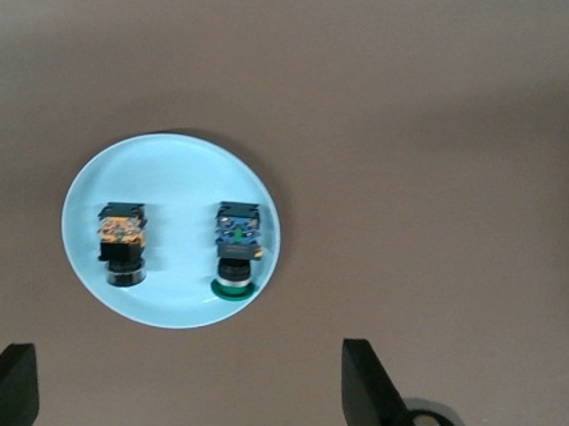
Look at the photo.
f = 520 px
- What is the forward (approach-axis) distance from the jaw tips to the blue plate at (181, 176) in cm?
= 27.2
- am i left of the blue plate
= no
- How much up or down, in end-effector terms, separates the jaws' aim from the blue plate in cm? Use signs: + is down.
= -2.1
